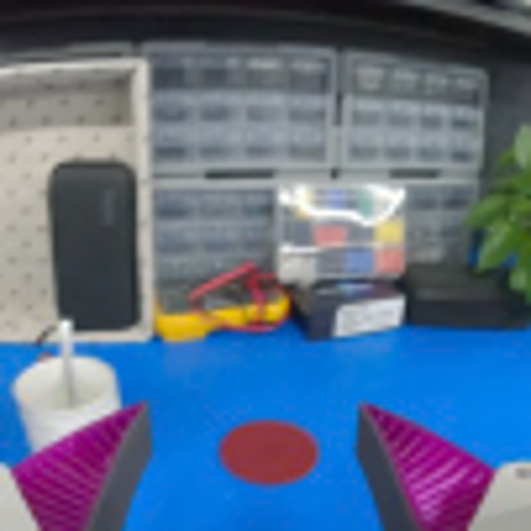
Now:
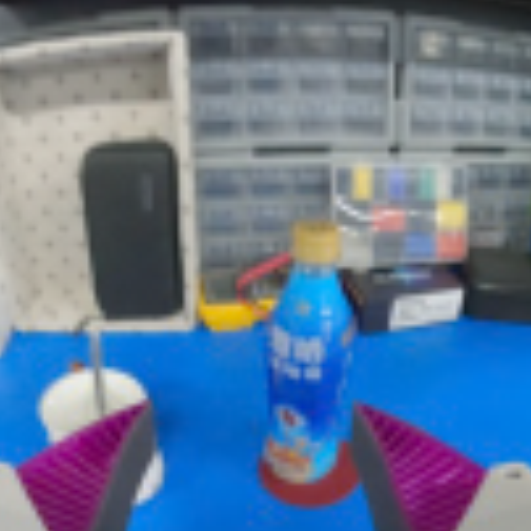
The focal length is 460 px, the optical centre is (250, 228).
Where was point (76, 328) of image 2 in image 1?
[37, 339]
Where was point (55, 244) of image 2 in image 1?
[18, 260]
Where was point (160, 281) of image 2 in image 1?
[118, 294]
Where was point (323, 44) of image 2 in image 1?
[269, 77]
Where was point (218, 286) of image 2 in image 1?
[172, 300]
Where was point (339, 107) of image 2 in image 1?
[283, 135]
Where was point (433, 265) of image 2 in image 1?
[374, 279]
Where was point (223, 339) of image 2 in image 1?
[178, 349]
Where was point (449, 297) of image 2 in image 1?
[391, 305]
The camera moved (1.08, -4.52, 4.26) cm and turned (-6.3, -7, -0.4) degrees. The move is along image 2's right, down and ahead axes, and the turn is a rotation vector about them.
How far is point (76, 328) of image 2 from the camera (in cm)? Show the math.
In image 1: (37, 339)
Lens distortion: too large to triangulate
Depth: about 54.5 cm
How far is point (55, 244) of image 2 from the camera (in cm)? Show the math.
In image 1: (18, 260)
Lens distortion: too large to triangulate
Depth: about 58.6 cm
